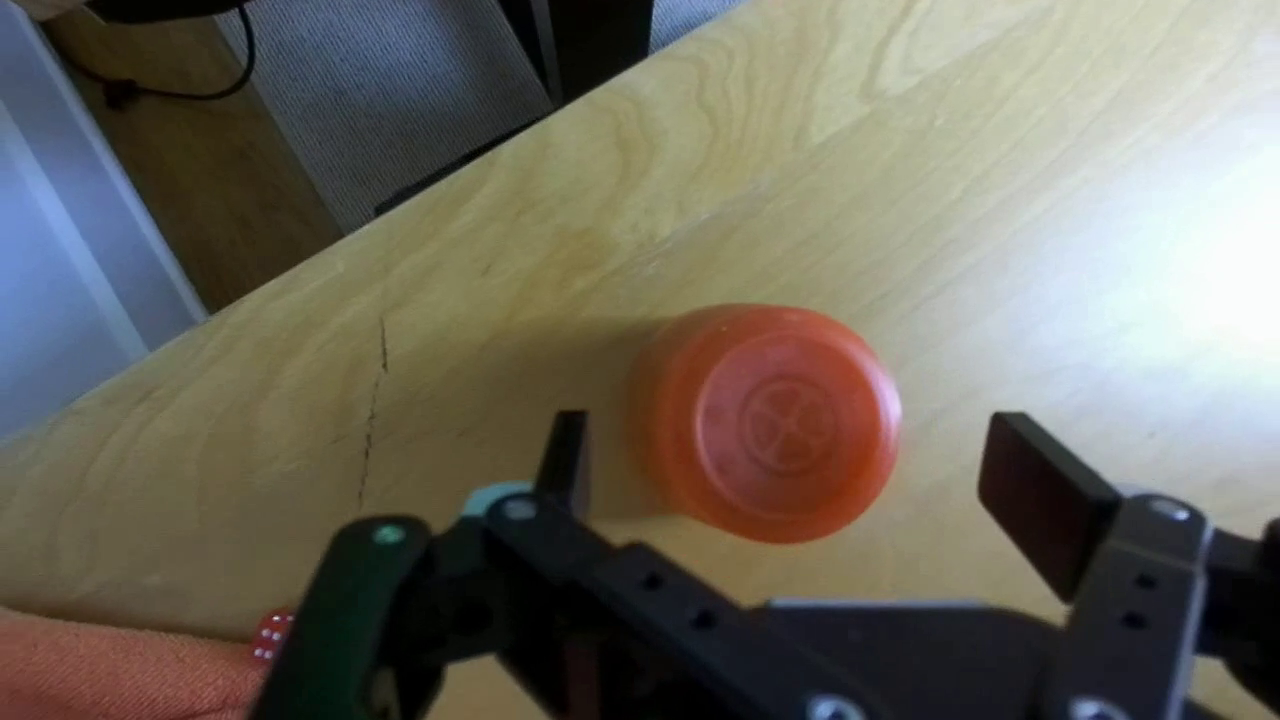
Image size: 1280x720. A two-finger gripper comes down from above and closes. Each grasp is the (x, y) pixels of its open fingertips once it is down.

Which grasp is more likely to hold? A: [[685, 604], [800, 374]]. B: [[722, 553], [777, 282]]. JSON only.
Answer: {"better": "B", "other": "finger_hits_object"}

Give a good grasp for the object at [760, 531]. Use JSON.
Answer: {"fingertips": [[726, 558], [789, 280]]}

